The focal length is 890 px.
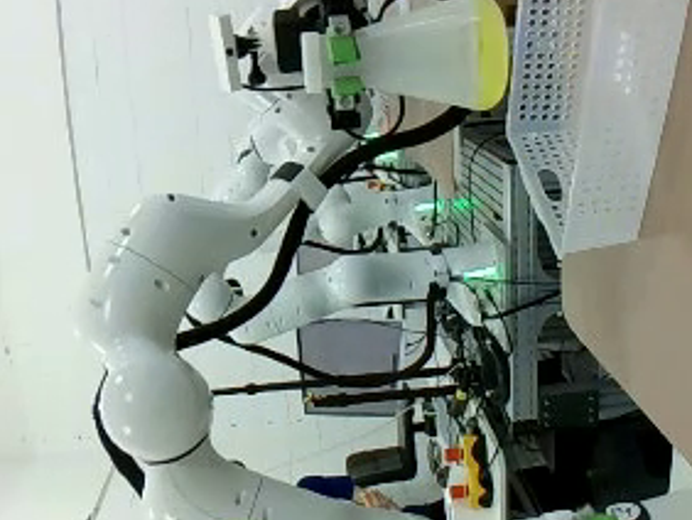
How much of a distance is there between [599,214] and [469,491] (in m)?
1.423

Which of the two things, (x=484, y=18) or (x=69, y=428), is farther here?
(x=69, y=428)

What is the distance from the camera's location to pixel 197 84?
4300 millimetres

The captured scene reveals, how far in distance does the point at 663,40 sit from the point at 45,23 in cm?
397.8

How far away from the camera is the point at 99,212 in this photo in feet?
14.331

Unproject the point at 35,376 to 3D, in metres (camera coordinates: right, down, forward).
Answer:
(-1.649, 0.596, 4.486)

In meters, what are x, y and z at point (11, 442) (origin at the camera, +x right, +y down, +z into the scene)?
(-1.828, 0.965, 4.522)

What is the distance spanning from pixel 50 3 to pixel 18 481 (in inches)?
97.29

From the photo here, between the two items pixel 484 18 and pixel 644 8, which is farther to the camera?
pixel 484 18

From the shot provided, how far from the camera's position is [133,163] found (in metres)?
4.339

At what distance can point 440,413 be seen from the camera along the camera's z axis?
8.607 feet

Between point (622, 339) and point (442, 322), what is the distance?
59.15 inches

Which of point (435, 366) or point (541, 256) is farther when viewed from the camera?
point (435, 366)

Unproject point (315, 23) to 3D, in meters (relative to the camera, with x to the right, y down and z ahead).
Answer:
(-0.029, -0.217, 0.795)

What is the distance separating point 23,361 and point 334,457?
171.7cm

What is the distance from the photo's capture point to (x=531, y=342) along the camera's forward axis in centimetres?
192.4

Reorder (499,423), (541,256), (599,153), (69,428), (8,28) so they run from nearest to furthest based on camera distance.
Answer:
(599,153) < (541,256) < (499,423) < (8,28) < (69,428)

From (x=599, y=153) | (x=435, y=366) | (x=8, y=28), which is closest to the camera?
(x=599, y=153)

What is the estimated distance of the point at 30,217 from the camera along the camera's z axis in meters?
4.308

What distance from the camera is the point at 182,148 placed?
4364mm

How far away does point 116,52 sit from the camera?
418.2 centimetres

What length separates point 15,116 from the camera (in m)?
4.165

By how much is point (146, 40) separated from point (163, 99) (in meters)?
0.305
